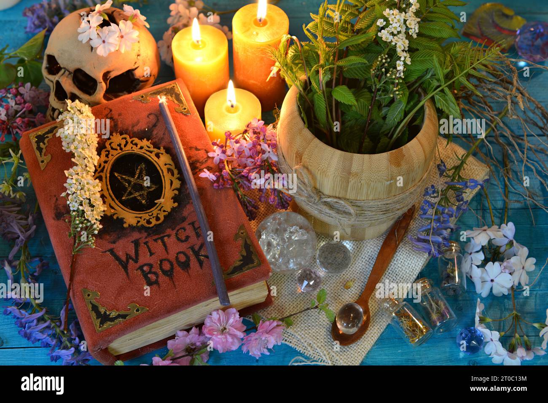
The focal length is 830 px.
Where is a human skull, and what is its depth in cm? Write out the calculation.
Location: (94, 68)
Endpoints: (43, 73), (159, 55)
Span in pixels = √((159 − 43)² + (73 − 55)²) = 117 px
Actual span ≈ 10.5 cm
Depth = focal length × actual span / span in pixels = 830 × 10.5 / 117 = 74.5 cm
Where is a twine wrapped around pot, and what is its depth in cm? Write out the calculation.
Location: (353, 176)
Endpoints: (279, 165), (425, 187)
Span in pixels = √((425 − 279)² + (187 − 165)²) = 148 px
Actual span ≈ 11.5 cm
Depth = focal length × actual span / span in pixels = 830 × 11.5 / 148 = 64.5 cm
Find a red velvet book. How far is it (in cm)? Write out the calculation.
Location: (145, 227)
Endpoints: (114, 100), (173, 332)
Span in pixels = √((173 − 114)² + (332 − 100)²) = 239 px
Actual span ≈ 19.8 cm
Depth = focal length × actual span / span in pixels = 830 × 19.8 / 239 = 68.8 cm
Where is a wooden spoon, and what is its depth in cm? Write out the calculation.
Location: (376, 277)
Endpoints: (343, 345), (413, 205)
Span in pixels = √((413 − 343)² + (345 − 205)²) = 157 px
Actual span ≈ 13.6 cm
Depth = focal length × actual span / span in pixels = 830 × 13.6 / 157 = 71.9 cm
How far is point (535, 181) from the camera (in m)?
0.766
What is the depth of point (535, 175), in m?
0.750
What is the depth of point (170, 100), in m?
0.730
